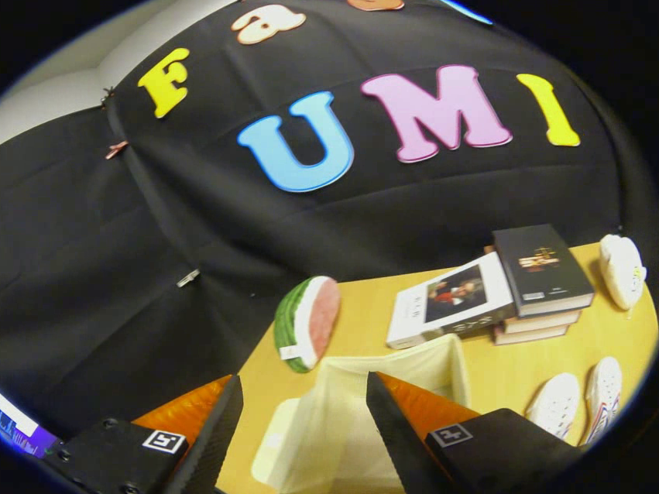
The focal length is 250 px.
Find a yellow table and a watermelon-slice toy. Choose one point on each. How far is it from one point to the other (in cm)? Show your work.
Yellow table: at (499, 366), depth ≈ 33.7 cm
Watermelon-slice toy: at (307, 320), depth ≈ 58.7 cm
Offset in the image plane ≈ 36.0 cm
Depth offset = 58.7 − 33.7 = 25.0 cm
Straight-line distance = √(offset in the image plane² + depth offset²) = √(36.0² + 25.0²) = 43.8 cm
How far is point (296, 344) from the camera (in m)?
0.571
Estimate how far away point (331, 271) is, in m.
0.893
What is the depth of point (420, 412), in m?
0.092
